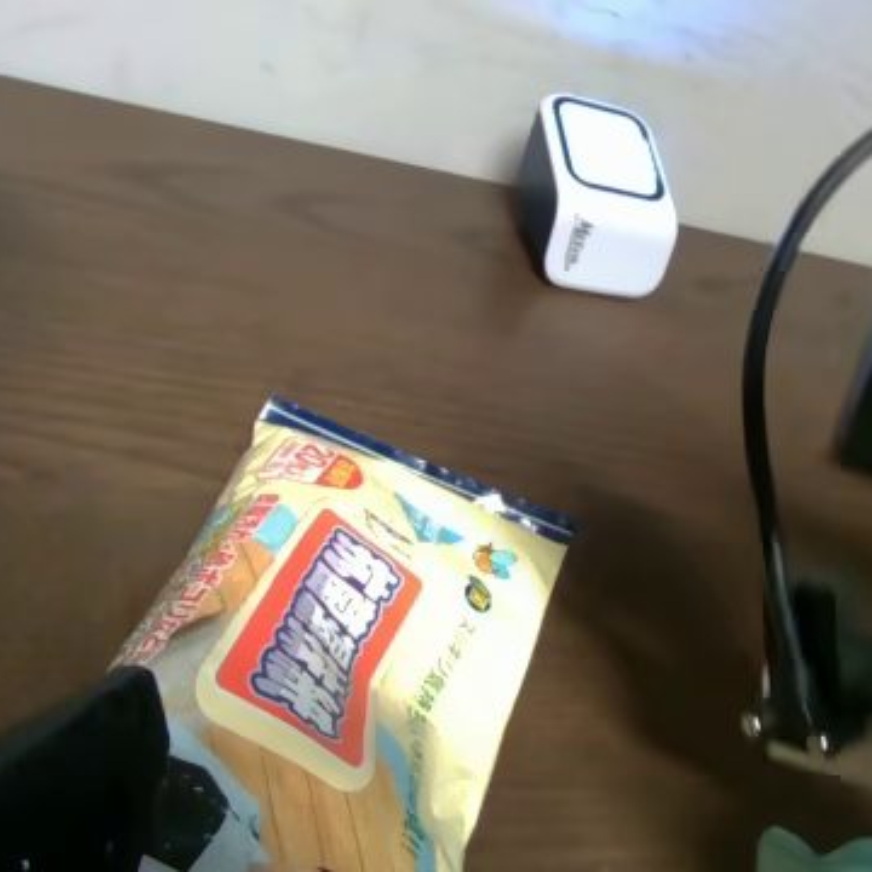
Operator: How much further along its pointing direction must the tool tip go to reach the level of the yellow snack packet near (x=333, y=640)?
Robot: 10.3 cm
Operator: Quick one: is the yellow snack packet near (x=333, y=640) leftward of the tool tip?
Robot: Yes
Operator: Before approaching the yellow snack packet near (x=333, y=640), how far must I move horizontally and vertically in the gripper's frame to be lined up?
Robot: Left: 5.7 cm, down: 7.6 cm
